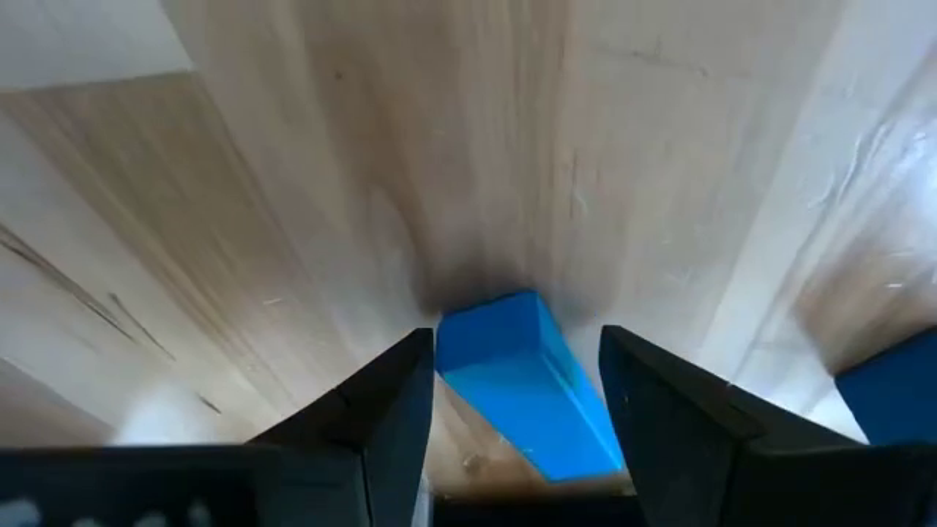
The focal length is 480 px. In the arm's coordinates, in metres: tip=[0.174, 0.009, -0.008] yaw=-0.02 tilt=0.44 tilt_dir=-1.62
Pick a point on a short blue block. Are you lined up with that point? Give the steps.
Short blue block: at (511, 372)
Spot straight below the gripper: (524, 345)
Offset right in the image ≈ -0.003 m
Offset up in the image ≈ 0.004 m
Image right, in the arm's axes = (cos(yaw), sin(yaw)) = (cos(-0.02), sin(-0.02)) = (1.000, -0.020)
Image up, in the arm's axes = (-sin(yaw), cos(yaw)) = (0.020, 1.000)
Move = offset right × image right + offset up × image up = -0.003 × (1.000, -0.020) + 0.004 × (0.020, 1.000) = (-0.003, 0.004) m
New position = tip + move = (0.174, 0.009) + (-0.003, 0.004) = (0.171, 0.013) m
Length of the move = √((-0.003)² + 0.004²) = 0.005 m
Lined up (within 0.02 m)? 0.005 < 0.02, so yes
